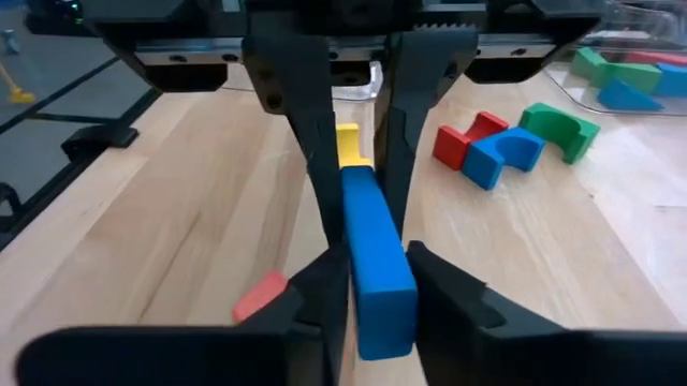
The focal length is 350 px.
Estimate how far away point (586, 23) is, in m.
0.13
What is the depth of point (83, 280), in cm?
20.9
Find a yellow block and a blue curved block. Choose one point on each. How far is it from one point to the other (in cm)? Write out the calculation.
Yellow block: at (347, 129), depth ≈ 28.7 cm
Blue curved block: at (513, 146), depth ≈ 29.6 cm
Gap across the image ≈ 14.2 cm
Depth gap = 29.6 − 28.7 = 0.9 cm
Total distance = √(gap across the image² + depth gap²) = √(14.2² + 0.9²) = 14.2 cm
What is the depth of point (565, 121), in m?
0.32
